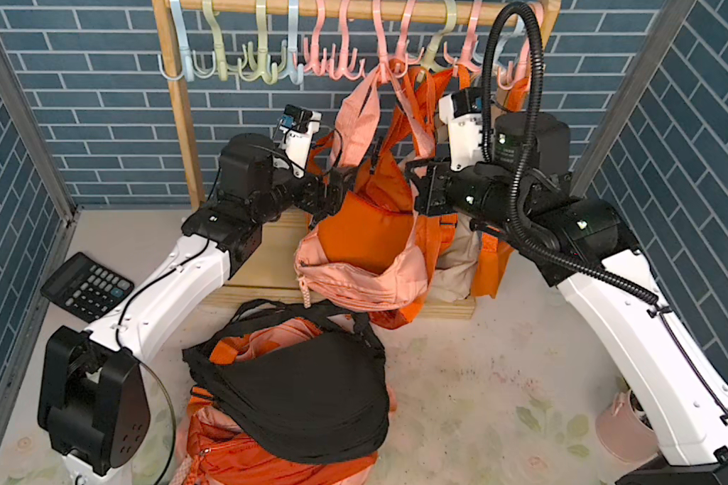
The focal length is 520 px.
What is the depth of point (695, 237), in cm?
86.7
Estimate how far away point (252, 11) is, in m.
0.70
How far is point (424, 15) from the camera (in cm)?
69.4
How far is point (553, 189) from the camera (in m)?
0.51
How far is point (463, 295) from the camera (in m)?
0.97
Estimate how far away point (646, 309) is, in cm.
45.2
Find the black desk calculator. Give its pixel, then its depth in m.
(81, 287), 1.057 m
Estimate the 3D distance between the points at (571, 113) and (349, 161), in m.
0.57
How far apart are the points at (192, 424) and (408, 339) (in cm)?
45.3
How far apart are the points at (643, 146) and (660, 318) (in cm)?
71.0
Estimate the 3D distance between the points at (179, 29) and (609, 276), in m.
0.62
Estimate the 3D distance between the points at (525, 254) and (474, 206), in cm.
9.7
